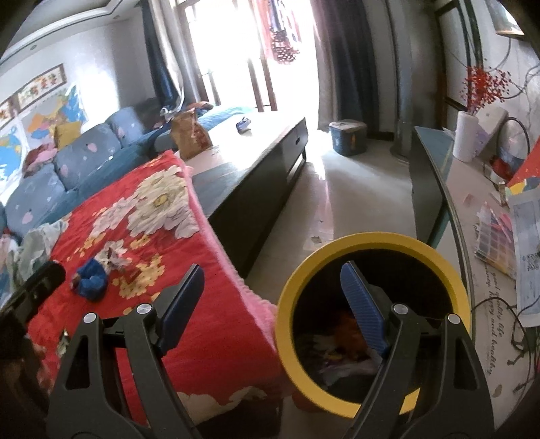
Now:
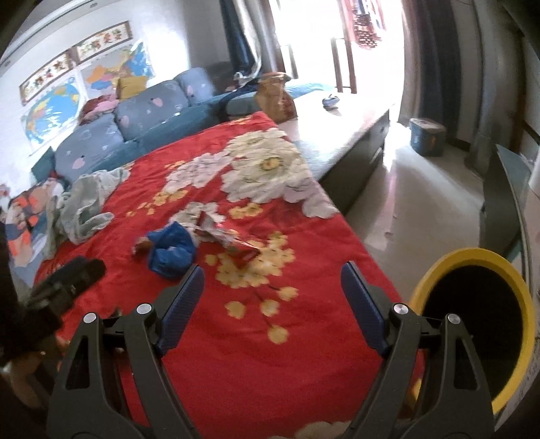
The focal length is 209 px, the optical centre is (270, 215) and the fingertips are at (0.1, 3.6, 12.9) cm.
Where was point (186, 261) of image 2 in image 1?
[100, 285]
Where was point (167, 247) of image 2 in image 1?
[88, 277]
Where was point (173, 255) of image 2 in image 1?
[91, 282]
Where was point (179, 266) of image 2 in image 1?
[96, 289]
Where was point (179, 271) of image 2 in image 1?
[97, 293]
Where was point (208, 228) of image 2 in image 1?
[112, 259]
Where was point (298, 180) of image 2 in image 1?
[175, 210]
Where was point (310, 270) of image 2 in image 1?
[172, 279]
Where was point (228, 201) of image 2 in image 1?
[130, 236]
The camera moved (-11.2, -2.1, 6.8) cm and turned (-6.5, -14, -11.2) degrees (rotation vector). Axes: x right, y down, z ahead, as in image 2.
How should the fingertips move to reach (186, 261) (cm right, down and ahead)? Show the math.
Same point in image 1: (100, 285)
Lens distortion: too large to triangulate
Depth ≈ 22.0 cm
Right of the camera ≈ -9.5 cm
Down from the camera ≈ 5.3 cm
From the fingertips = (right, down, depth) - fingertips = (-9.5, 5.3, 22.0) - (0.1, 3.6, 12.9) = (-9.6, 1.7, 9.1) cm
Would the fingertips close on that exact spot? no
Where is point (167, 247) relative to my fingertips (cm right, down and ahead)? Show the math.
Same point in image 1: (88, 277)
Lens distortion: too large to triangulate
Depth ≈ 23.3 cm
Right of the camera ≈ -12.7 cm
Down from the camera ≈ 4.0 cm
From the fingertips = (right, down, depth) - fingertips = (-12.7, 4.0, 23.3) - (0.1, 3.6, 12.9) = (-12.8, 0.4, 10.4) cm
Would the fingertips close on that exact spot? no
